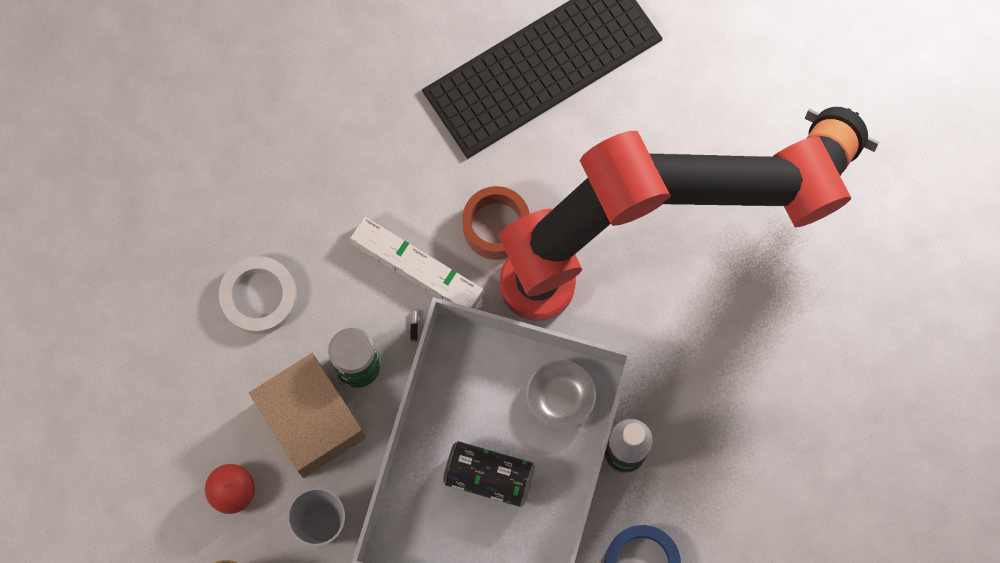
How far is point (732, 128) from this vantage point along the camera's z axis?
2690 mm

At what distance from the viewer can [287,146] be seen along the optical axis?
2.682 meters

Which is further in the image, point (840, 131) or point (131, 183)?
point (131, 183)

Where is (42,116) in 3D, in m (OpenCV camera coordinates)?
(-0.703, -0.254, 2.694)

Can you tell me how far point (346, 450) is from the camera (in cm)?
256.8

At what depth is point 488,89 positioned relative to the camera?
8.824 ft

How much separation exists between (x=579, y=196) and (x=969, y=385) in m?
0.711

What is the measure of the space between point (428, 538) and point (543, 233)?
1.616 feet

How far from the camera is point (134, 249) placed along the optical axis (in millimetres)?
2643

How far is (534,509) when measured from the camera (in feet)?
8.359

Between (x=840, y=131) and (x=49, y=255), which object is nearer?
(x=840, y=131)

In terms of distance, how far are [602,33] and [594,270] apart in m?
0.374

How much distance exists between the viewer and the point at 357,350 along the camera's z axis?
2.482 m

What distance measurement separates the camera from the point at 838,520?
2.547 metres

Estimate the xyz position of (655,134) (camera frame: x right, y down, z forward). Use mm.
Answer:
(238, -225, 2687)

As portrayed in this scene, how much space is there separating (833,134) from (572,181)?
1.448 feet
